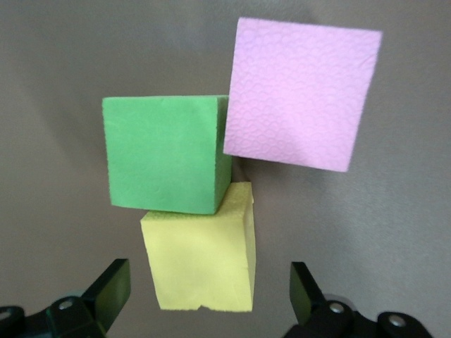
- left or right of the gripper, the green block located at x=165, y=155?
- left
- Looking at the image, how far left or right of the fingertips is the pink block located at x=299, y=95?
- right by 4.3 centimeters
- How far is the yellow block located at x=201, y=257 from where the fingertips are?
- approximately 2.2 centimeters
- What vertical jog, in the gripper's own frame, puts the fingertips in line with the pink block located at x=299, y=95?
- up by 10.0 centimeters
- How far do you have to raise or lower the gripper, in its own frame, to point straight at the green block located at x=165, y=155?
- up by 7.3 centimeters
